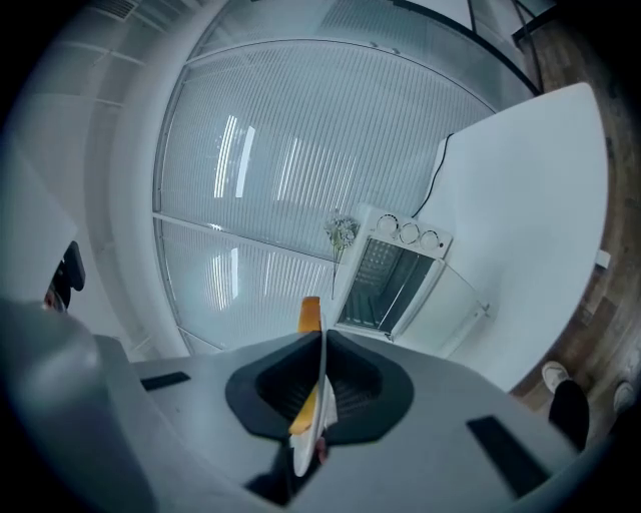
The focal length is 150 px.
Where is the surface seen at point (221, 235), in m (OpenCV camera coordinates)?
(-0.457, -0.083, 0.608)

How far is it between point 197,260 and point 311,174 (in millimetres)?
712

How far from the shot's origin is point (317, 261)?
24.03 inches

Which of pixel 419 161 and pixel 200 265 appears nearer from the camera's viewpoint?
pixel 419 161

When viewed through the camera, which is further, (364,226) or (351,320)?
(351,320)

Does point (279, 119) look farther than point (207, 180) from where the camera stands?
No

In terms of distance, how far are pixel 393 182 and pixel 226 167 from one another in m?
0.647

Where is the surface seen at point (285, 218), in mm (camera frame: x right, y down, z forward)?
(-142, -136, 562)

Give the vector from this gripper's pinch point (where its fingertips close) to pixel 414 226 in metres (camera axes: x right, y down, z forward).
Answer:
(0.198, -0.111, 0.180)

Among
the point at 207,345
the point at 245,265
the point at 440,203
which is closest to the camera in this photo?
the point at 440,203

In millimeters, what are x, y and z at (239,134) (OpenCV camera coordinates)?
(-324, -467, 454)

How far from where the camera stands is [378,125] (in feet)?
1.345

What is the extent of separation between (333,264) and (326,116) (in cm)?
55.3

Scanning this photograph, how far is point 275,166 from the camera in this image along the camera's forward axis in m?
0.495

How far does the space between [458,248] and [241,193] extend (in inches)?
28.57

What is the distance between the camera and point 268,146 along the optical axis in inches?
18.48

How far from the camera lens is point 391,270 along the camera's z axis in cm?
54.1

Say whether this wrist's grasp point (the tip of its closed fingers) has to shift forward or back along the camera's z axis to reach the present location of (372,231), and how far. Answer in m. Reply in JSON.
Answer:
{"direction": "forward", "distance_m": 0.197}

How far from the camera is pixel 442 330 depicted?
25.2 cm

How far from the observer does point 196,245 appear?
2.090ft

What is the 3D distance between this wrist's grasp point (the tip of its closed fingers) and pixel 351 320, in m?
0.406

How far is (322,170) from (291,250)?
0.326 m

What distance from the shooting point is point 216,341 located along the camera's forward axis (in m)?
0.868

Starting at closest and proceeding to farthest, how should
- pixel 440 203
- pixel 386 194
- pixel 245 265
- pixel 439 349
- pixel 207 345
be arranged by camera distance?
1. pixel 439 349
2. pixel 440 203
3. pixel 386 194
4. pixel 245 265
5. pixel 207 345

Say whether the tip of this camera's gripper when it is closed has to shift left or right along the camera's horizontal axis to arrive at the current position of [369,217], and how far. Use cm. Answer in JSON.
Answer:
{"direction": "right", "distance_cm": 10.1}

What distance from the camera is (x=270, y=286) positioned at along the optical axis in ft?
2.196

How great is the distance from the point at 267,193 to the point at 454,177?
24.28 inches
